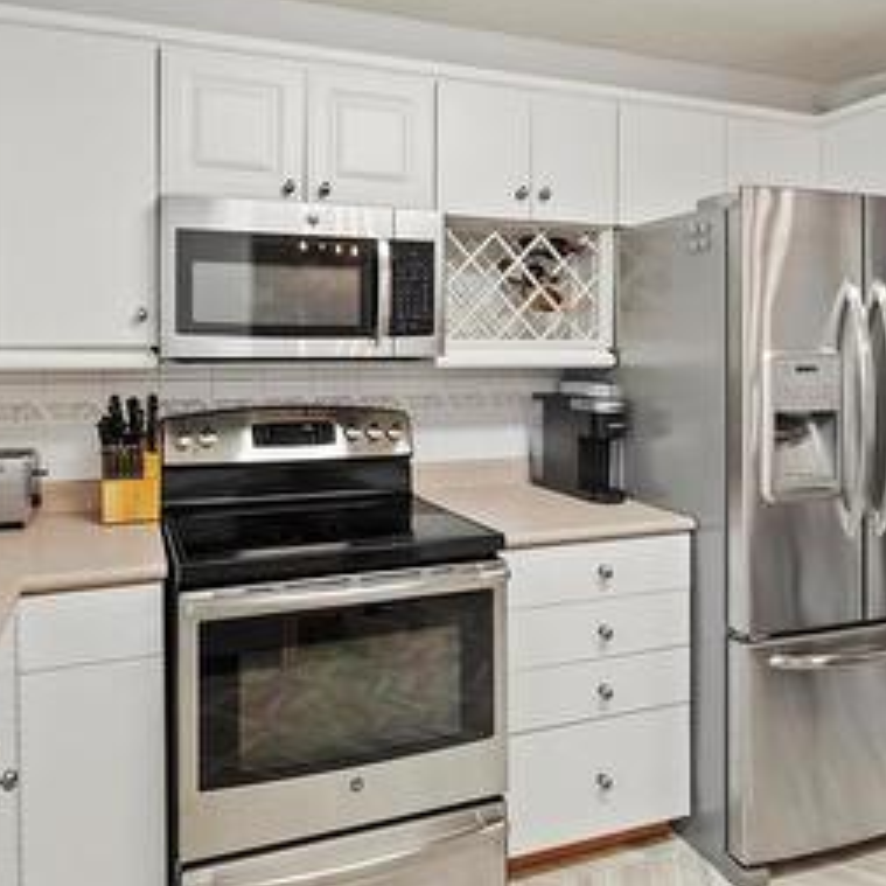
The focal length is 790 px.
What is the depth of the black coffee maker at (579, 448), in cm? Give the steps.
Edges: (580, 379), (580, 499)
Physical span ≈ 36.1 cm
Span in pixels = 499 - 379 = 120 px
Distance = focal length * physical span / span in pixels = 790 * 36.1 / 120 = 237.7 cm
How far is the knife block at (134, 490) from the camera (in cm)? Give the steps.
Edges: (142, 451), (142, 524)
Physical span ≈ 18.3 cm
Span in pixels = 524 - 451 = 73 px
Distance = focal length * physical span / span in pixels = 790 * 18.3 / 73 = 198.0 cm
